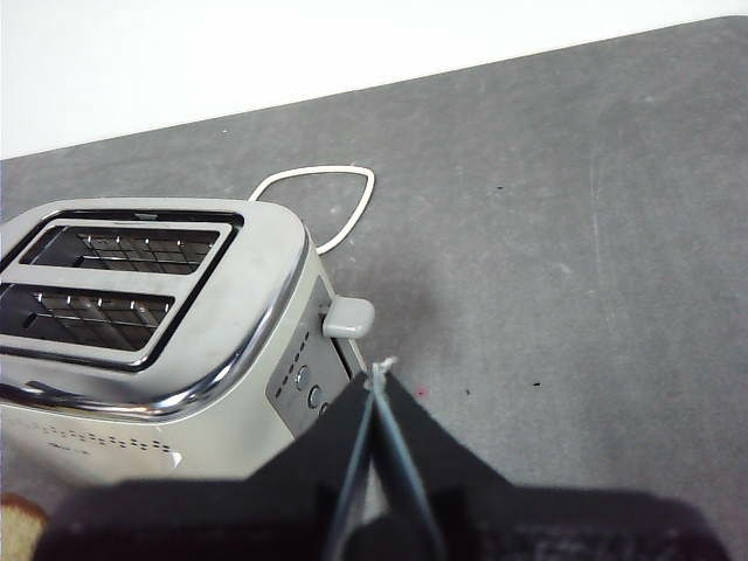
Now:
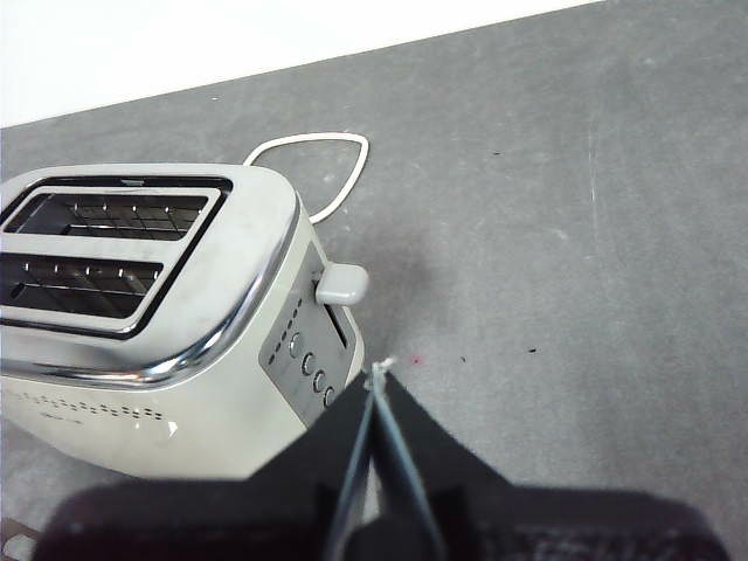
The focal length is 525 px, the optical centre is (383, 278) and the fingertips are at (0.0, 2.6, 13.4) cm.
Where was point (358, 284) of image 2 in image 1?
[364, 318]
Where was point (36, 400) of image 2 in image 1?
[45, 430]
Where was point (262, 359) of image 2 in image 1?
[269, 392]
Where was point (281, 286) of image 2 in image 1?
[289, 320]
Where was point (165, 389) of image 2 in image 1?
[174, 422]
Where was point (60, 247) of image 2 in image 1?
[73, 279]
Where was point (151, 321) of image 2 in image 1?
[162, 355]
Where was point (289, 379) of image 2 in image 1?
[295, 412]
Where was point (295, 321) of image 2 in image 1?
[302, 355]
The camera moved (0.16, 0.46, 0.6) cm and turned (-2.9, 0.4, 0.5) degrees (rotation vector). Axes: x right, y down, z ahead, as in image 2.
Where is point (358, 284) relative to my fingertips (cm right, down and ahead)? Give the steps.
Match in image 1: (364, 318)
Lens distortion: small
Without the rotation = (364, 318) rotated by (2.9, -0.4, -0.5) degrees = (361, 292)
Parallax in y = 292 − 284 = 8 px, too small to triangulate
Estimated depth ≈ 31.1 cm
Right of the camera = (x − centre x) × depth ÷ focal length = (358 − 383) × 31.1 ÷ 525 = -1.5 cm
Down from the camera = (y − centre y) × depth ÷ focal length = (284 − 278) × 31.1 ÷ 525 = 0.4 cm
From the fingertips = (right, down, depth) − fingertips = (-1.5, 0.4, 31.1) − (0.0, 2.6, 13.4) = (-1.5, -2.2, 17.7) cm
If I closed now, would that point be between the fingertips? no
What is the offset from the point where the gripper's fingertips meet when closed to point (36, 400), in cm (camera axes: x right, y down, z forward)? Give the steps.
Match in image 1: (45, 430)
Lens distortion: small
Without the rotation = (45, 430) rotated by (2.9, -0.4, -0.5) degrees = (46, 405)
Parallax in x = 46 − 36 = 10 px
Pixels from centre = 46 − 383 = -337 px
Depth = (focal length × move right − pixels from centre × move ahead) ÷ parallax = (525 × 0.16 − (-337) × 0.6) ÷ 10 = (84 − (-202.2)) ÷ 10 = 286.2 ÷ 10 = 28.6 cm
Right of the camera ≈ -18.7 cm
Down from the camera ≈ 6.6 cm
From the fingertips = (right, down, depth) − fingertips = (-18.7, 6.6, 28.6) − (0.0, 2.6, 13.4) = (-18.7, 4.0, 15.2) cm
If I closed now, would that point be between the fingertips? no
